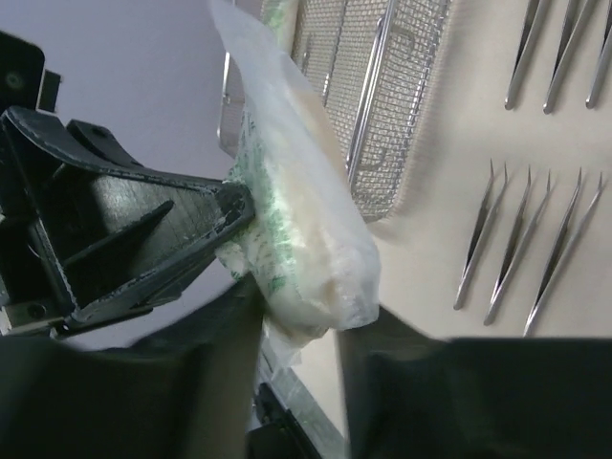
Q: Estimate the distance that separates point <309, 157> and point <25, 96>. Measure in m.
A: About 0.174 m.
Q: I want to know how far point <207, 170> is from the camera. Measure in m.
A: About 0.664 m.
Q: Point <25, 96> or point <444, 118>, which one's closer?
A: Point <25, 96>.
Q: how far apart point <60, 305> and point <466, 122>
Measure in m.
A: About 0.285 m.
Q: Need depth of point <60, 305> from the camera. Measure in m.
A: About 0.145 m.
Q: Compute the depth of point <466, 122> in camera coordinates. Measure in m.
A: About 0.291 m.
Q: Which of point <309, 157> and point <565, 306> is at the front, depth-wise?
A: Point <309, 157>.
